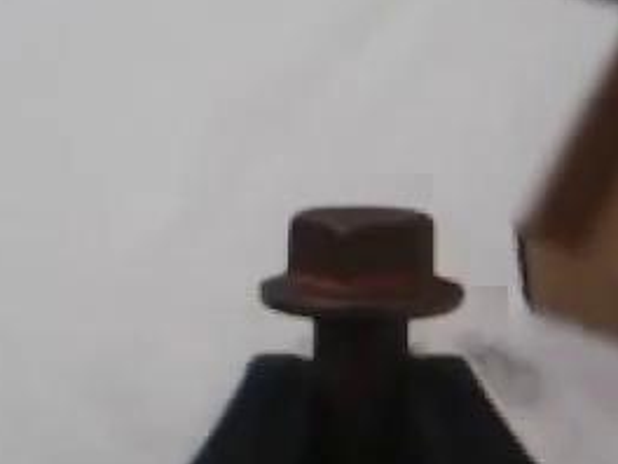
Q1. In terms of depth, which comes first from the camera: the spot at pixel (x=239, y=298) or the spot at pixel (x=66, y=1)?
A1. the spot at pixel (x=239, y=298)

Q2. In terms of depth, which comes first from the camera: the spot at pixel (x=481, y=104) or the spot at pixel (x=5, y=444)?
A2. the spot at pixel (x=5, y=444)

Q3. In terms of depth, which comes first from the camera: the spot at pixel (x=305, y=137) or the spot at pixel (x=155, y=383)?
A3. the spot at pixel (x=155, y=383)

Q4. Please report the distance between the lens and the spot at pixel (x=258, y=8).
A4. 60 cm

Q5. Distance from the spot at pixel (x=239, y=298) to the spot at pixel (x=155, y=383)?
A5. 5 cm

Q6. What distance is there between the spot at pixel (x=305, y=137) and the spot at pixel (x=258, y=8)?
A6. 11 cm

